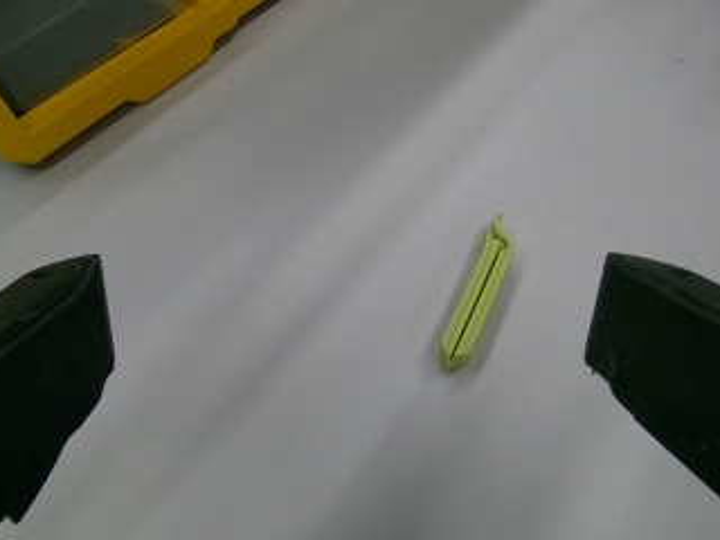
If I'm looking through this camera, how far away is the yellow-green clip at column 478, row 295? No need to be exact. Don't use digits. -> eighteen centimetres
How much distance separates the camera from the surface at column 163, row 421? No need to be exact. Don't use digits. -> sixteen centimetres
What's the range from the camera to the surface at column 520, row 419? No need to be exact. Don't use digits. -> sixteen centimetres
Where along the depth axis is the surface at column 631, row 345, counting from the camera? No need to be exact. Don't use digits. -> eight centimetres
For the log: distance between the surface at column 154, row 106 and the yellow-green clip at column 478, row 295? No need to be exact. Don't use digits. -> twenty centimetres
The surface at column 129, row 264 and the surface at column 154, row 106: which is further from the camera? -> the surface at column 154, row 106
